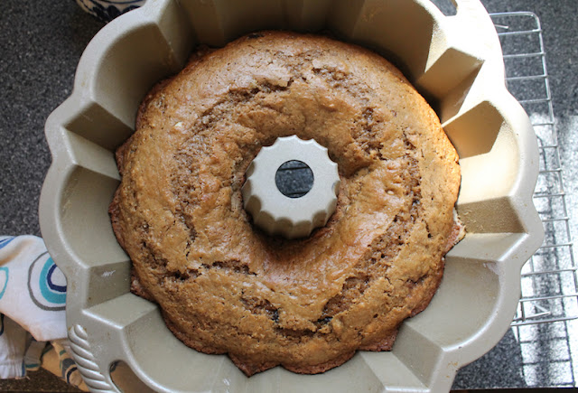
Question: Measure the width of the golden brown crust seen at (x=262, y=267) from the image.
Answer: Around 19.5 centimetres

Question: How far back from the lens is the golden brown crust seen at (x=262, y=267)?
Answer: Around 34.6 centimetres

